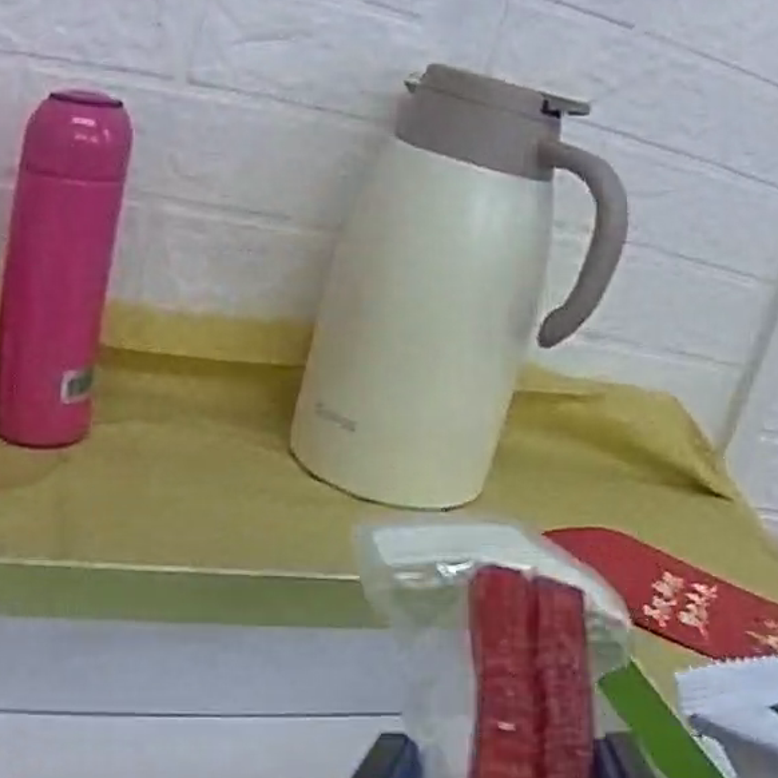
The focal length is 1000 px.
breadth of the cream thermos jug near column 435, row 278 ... 0.15 m
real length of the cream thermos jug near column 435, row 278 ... 0.27 m
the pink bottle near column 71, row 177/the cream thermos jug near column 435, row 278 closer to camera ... The pink bottle
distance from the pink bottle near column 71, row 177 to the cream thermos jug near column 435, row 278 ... 0.21 m
